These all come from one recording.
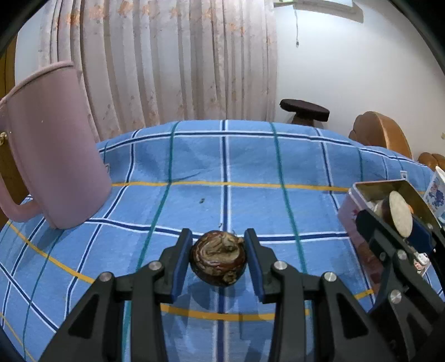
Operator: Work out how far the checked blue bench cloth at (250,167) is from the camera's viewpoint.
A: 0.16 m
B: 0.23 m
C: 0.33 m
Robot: B
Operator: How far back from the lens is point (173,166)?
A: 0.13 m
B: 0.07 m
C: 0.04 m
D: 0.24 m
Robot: D
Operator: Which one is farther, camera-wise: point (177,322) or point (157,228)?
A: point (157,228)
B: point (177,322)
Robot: A
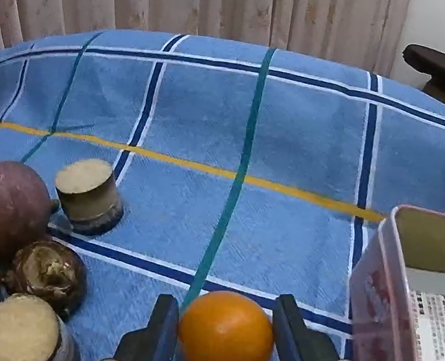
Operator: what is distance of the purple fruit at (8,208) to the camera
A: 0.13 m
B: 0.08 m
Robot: A
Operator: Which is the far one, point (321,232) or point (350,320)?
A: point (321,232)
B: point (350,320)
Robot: A
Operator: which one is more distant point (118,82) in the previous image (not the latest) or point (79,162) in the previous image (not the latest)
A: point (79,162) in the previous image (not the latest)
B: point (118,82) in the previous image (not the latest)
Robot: B
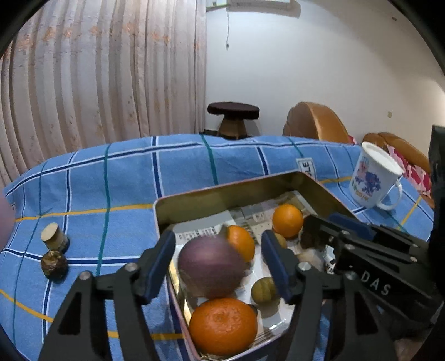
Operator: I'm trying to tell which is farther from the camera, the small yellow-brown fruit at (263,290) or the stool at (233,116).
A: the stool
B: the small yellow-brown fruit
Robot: A
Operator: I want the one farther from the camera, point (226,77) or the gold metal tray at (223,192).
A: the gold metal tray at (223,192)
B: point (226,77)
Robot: B
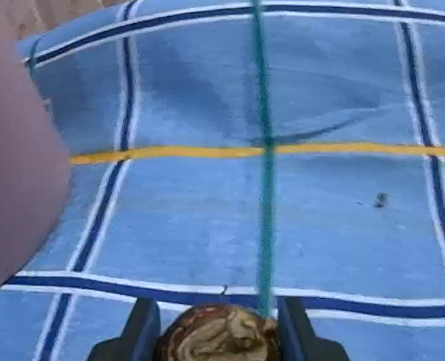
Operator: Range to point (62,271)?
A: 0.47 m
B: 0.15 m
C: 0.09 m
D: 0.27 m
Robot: B
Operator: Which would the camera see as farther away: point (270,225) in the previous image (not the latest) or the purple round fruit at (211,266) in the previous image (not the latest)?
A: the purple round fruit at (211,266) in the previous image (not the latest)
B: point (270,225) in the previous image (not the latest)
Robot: B
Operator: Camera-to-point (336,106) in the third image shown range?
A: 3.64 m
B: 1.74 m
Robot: B
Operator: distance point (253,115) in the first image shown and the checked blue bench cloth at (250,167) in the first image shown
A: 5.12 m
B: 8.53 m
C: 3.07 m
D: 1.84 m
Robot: D
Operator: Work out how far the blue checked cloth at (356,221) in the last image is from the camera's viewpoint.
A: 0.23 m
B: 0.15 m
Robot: B
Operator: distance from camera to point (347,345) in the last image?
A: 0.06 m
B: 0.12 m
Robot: B
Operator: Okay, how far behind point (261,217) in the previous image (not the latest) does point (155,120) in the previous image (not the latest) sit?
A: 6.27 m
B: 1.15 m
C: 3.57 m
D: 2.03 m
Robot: B
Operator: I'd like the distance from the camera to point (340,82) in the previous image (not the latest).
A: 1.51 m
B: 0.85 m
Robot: A
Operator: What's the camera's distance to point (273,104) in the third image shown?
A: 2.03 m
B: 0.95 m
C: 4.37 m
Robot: A
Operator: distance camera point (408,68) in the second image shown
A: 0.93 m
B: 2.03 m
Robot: B
